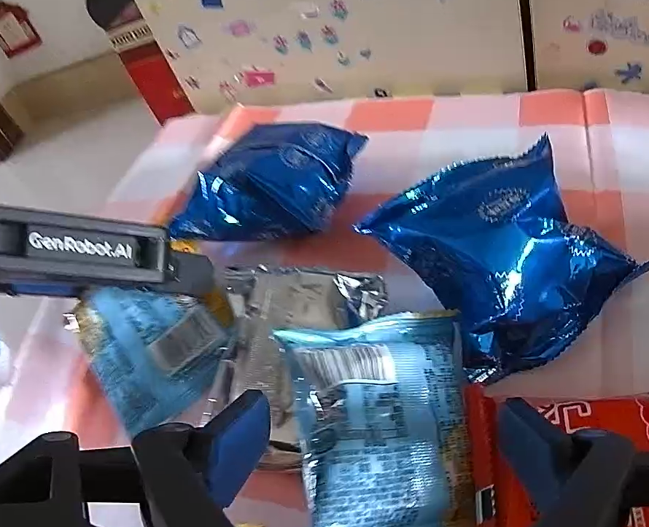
Estimate how far from the lens point (x=572, y=325) is. Answer: About 7.2 inches
How far from the camera would you say point (x=224, y=84) is? Answer: About 15.6 inches
How far off is point (x=26, y=410) from whoever took this picture? Answer: About 10.4 inches
Point (x=266, y=71) vs point (x=641, y=97), which is nearer the lens? Answer: Point (x=641, y=97)
Give the depth of point (x=456, y=15) relative to the camera. Answer: About 11.6 inches
depth of point (x=413, y=349) Answer: About 6.9 inches
